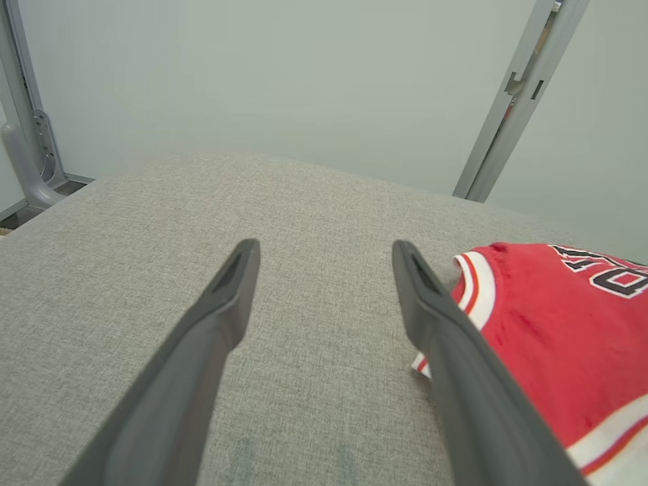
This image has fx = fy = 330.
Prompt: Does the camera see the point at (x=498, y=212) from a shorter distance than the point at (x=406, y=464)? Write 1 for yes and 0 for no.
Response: 0

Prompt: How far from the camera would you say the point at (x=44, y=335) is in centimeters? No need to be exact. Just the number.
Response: 19

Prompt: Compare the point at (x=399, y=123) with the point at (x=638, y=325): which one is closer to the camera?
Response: point at (x=638, y=325)

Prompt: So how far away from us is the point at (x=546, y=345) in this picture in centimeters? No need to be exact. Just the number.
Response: 19

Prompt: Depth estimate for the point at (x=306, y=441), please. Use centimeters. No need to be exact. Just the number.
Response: 17

